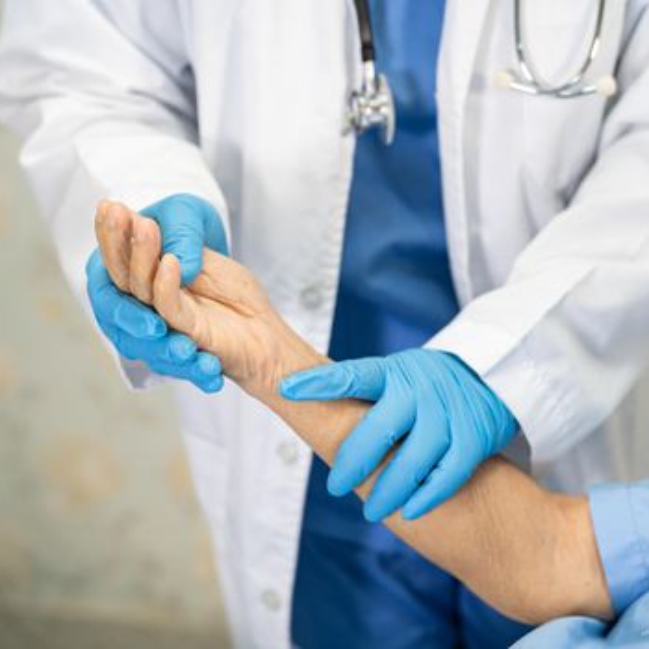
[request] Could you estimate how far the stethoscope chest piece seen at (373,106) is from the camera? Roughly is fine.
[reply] 114 cm
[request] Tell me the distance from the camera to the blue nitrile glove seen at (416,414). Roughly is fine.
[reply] 106 cm
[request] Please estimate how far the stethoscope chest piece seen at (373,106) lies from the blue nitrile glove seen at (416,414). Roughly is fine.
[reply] 23 cm
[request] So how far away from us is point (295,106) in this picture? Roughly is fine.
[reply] 117 cm
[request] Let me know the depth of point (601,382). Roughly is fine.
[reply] 117 cm
